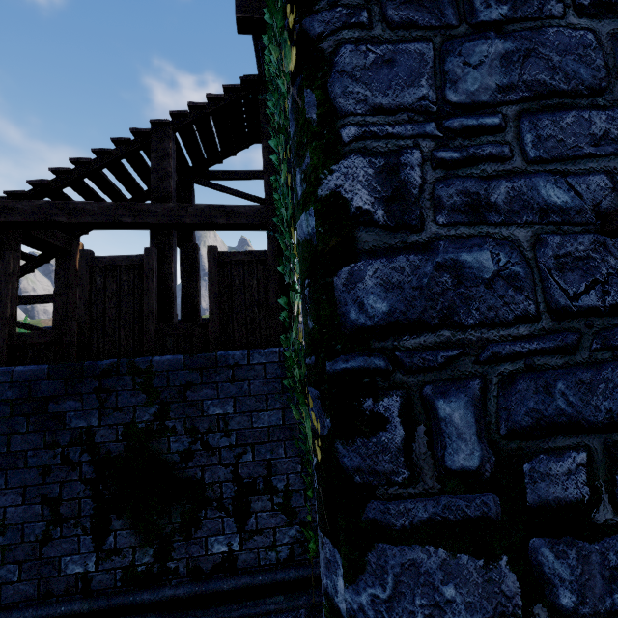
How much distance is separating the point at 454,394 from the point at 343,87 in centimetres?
207

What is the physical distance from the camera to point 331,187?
201 centimetres

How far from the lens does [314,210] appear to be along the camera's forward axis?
2037 millimetres

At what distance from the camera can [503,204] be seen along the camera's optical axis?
1.94 metres

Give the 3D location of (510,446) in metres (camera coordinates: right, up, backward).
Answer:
(1.13, -0.77, -1.73)

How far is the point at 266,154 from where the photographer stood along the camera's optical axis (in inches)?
232

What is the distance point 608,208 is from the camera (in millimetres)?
1947

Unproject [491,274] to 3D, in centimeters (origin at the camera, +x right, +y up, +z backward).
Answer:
(110, 21, -187)

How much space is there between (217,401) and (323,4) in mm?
3785

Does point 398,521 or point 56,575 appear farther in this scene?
point 56,575

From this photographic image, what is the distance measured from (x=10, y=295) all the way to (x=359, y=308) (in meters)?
5.34

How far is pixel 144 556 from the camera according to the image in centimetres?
338

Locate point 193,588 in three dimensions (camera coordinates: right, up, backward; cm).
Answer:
(-124, -301, -333)

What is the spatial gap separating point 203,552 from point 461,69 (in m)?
5.04

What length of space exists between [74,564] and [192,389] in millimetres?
2125

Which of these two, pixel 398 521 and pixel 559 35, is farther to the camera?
pixel 559 35

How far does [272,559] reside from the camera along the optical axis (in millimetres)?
3502

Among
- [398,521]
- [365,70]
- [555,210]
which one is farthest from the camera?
[365,70]

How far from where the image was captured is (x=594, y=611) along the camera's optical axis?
162 centimetres

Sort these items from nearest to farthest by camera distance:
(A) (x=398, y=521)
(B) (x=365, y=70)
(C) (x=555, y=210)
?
1. (A) (x=398, y=521)
2. (C) (x=555, y=210)
3. (B) (x=365, y=70)

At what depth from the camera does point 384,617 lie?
1.63 meters

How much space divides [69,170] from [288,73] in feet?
17.0
